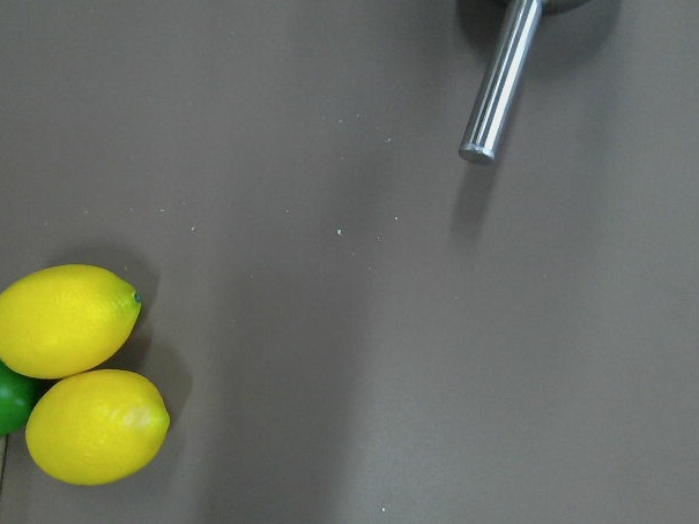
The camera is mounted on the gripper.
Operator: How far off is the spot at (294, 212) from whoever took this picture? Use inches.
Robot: 14 inches
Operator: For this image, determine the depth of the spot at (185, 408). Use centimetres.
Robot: 35 centimetres
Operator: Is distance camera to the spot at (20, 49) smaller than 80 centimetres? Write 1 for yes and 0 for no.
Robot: 1
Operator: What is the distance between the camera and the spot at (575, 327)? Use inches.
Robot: 13 inches
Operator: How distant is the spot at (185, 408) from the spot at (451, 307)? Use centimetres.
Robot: 19 centimetres
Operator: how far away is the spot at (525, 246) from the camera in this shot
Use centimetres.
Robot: 33 centimetres
